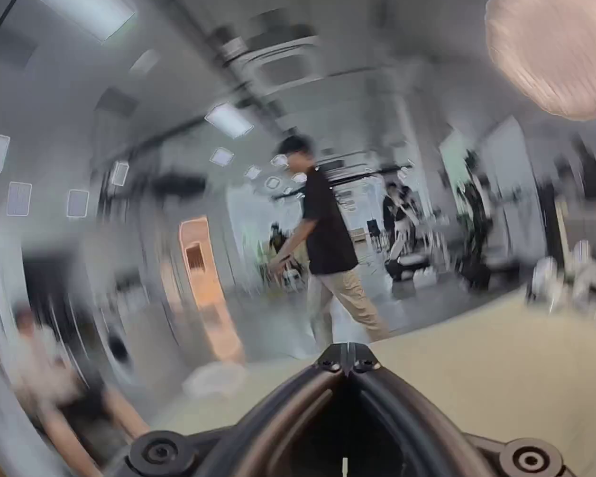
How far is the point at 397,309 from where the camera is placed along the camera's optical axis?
2.784 metres

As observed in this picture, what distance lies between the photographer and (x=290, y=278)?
20.072 feet

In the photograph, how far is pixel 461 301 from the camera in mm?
2285

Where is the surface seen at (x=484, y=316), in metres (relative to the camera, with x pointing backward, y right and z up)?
(-0.913, 0.772, -0.344)

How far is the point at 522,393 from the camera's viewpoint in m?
0.416

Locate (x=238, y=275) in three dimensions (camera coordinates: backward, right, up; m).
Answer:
(-7.253, -1.633, -0.992)

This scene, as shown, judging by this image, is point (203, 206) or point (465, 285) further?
point (203, 206)

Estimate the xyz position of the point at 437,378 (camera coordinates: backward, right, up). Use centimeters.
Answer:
(-65.9, 40.0, -43.0)

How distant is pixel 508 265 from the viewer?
86.16 inches

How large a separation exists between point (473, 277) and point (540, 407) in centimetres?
233.9

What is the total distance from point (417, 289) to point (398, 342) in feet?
8.400

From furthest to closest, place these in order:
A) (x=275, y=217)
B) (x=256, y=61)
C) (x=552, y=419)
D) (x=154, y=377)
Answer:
(x=275, y=217), (x=256, y=61), (x=154, y=377), (x=552, y=419)

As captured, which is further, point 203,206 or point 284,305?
point 203,206

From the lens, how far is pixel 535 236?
2159 mm

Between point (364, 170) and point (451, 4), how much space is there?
202.67 inches

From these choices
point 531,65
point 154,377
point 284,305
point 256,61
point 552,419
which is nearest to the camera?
point 552,419

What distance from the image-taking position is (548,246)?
2043 millimetres

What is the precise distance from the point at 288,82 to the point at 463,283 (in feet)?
11.607

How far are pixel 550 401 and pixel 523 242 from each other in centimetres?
305.0

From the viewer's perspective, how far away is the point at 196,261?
7424 mm

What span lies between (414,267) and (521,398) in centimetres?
357.6

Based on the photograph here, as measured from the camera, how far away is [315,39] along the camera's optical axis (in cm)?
260.1
